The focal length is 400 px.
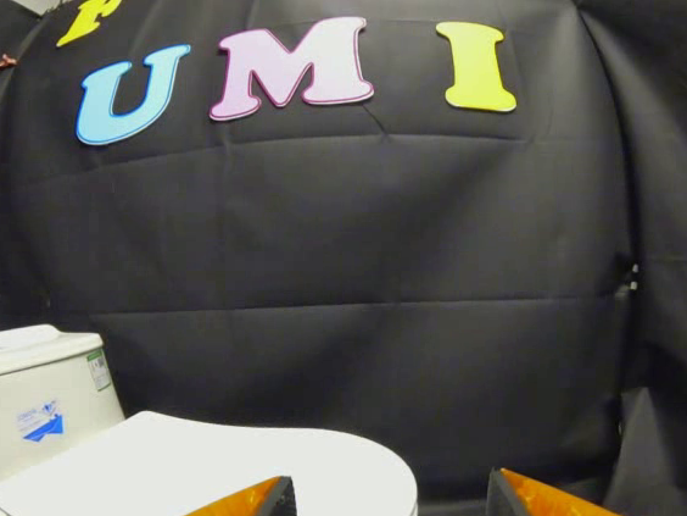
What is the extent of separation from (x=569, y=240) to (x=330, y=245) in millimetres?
495

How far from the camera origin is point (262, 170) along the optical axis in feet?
2.606

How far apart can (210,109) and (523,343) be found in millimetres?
895

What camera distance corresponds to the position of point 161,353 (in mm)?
748

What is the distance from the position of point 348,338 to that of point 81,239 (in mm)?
671

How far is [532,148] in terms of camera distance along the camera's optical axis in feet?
2.540

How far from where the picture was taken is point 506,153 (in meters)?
0.777

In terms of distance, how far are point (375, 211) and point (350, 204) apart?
5.2cm

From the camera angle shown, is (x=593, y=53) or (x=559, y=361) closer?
(x=559, y=361)

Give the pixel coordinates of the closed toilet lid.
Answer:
(211, 477)

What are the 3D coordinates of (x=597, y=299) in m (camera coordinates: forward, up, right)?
(0.730, -0.085, 0.542)

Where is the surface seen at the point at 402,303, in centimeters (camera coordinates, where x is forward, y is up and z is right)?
(74.8, -9.7, 11.2)

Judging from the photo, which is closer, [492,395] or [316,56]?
[492,395]

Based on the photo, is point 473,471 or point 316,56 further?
point 316,56

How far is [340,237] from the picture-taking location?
2.522 ft

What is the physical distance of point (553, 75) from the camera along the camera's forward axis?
794 millimetres

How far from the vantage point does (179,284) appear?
765 mm

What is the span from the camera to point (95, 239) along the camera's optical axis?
786 mm
